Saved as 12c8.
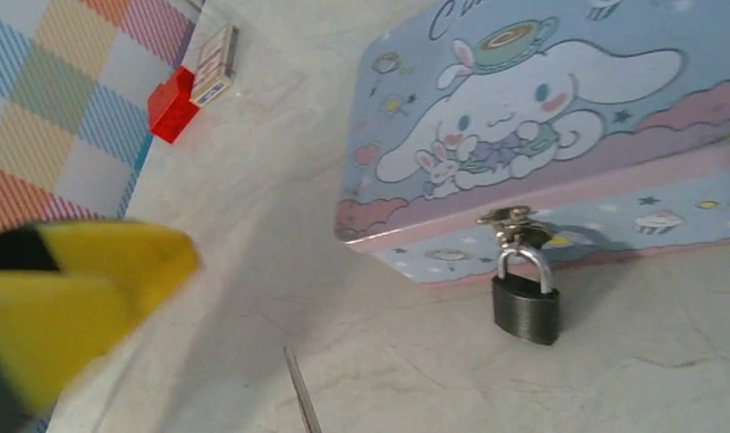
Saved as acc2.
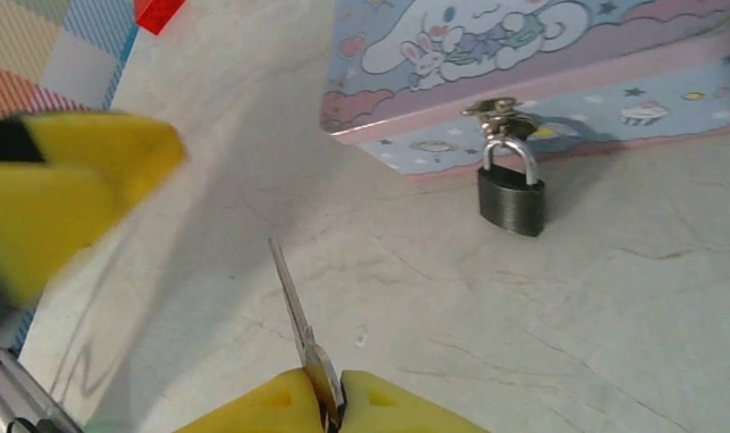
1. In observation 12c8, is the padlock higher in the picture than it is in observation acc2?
no
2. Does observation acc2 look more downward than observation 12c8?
yes
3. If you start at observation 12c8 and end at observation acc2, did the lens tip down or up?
down
